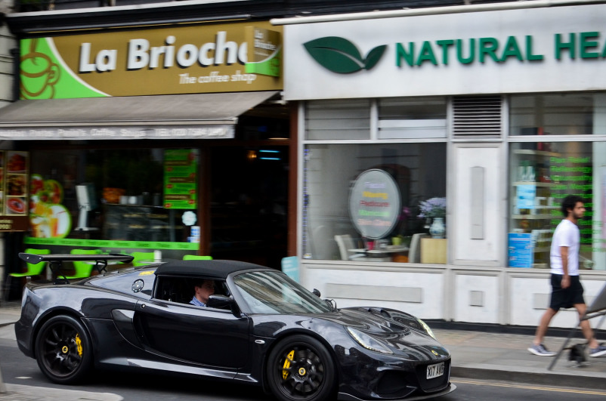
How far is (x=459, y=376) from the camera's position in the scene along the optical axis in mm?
10133

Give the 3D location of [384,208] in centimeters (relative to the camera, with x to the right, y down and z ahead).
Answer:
(128, 13, 1411)

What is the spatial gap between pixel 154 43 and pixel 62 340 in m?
7.62

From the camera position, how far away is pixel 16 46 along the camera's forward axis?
16.7m

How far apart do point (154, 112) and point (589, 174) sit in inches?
268

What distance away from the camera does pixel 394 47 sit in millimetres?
13599

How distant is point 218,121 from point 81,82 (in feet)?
13.0

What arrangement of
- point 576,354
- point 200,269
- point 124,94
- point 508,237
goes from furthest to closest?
point 124,94
point 508,237
point 576,354
point 200,269

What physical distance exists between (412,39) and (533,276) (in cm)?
393

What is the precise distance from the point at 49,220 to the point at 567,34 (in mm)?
9748

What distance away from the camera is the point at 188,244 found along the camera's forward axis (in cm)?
1535

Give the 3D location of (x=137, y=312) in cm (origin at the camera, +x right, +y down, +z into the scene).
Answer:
(-160, 108, 855)

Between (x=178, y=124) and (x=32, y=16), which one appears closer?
(x=178, y=124)

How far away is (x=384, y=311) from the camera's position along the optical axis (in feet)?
30.7

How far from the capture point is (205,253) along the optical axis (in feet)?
50.2

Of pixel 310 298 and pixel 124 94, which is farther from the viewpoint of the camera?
pixel 124 94

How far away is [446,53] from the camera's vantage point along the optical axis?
1323 centimetres

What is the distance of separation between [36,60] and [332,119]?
594 cm

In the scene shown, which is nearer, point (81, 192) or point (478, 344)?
point (478, 344)

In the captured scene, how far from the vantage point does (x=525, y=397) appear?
29.2ft

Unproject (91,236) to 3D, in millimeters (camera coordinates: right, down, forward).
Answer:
(-3884, 665, 16277)

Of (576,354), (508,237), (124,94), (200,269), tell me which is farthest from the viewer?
(124,94)

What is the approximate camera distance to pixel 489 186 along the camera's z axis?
43.3 feet
